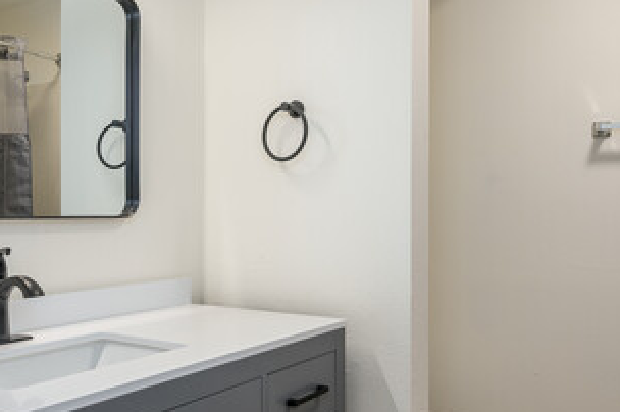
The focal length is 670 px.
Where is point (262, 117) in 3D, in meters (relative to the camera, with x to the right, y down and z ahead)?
(-0.16, -0.29, 2.16)

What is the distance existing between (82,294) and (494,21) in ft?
6.04

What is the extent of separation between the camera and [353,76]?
6.46 feet

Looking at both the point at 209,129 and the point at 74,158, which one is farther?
the point at 209,129

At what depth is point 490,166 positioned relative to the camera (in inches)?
104

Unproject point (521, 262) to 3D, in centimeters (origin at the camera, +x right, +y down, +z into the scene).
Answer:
(80, 21, 258)

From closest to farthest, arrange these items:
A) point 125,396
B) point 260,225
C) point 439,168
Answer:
point 125,396, point 260,225, point 439,168

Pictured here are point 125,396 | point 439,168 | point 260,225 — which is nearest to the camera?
point 125,396

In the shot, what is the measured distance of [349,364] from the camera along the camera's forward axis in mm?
1969

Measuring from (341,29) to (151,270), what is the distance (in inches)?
36.8

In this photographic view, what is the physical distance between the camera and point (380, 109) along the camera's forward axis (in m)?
1.92

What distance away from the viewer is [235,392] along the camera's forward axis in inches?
56.8

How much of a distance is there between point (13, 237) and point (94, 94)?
0.47 m

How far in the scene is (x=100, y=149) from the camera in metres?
1.90

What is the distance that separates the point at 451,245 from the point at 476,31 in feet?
2.80

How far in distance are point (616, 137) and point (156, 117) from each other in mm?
1591

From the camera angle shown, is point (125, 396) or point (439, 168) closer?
point (125, 396)

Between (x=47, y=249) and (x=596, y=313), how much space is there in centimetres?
187

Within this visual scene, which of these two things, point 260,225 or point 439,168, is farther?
point 439,168

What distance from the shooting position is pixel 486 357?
2.64 m

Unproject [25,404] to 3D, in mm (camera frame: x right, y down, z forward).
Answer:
(-444, 310, 1023)

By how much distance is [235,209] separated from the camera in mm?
2210

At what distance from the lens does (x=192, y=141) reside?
88.3 inches
